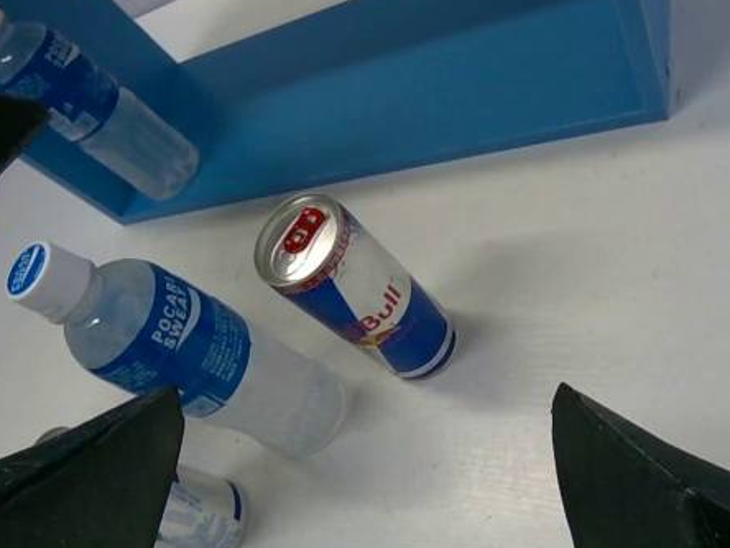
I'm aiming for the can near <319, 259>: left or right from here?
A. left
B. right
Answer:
A
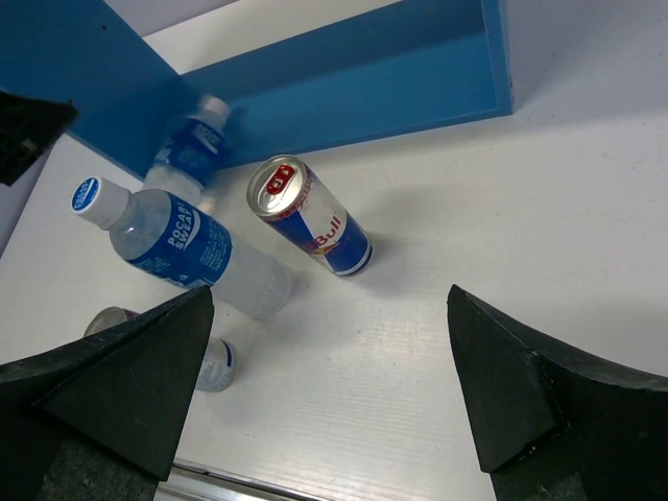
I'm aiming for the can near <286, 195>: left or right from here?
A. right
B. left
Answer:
B
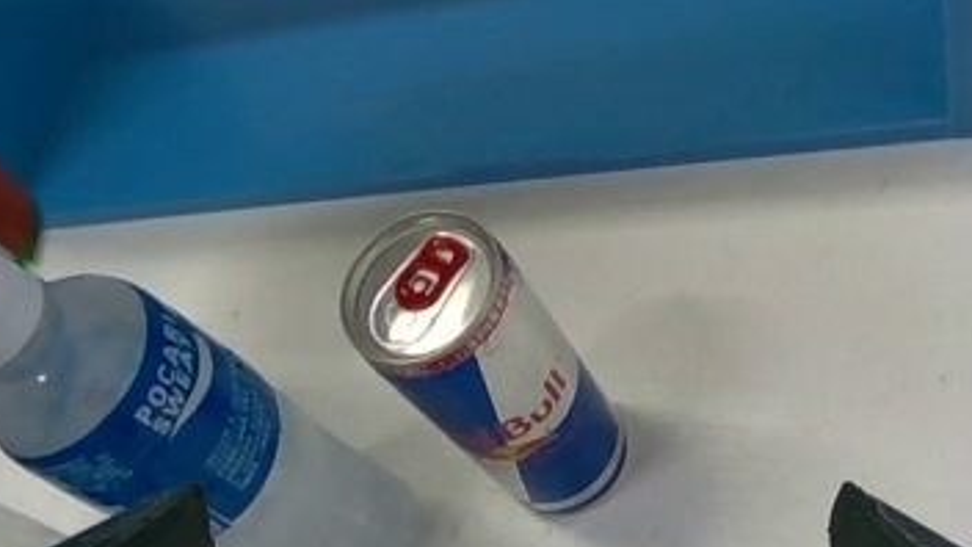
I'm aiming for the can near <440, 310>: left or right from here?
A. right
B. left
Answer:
B
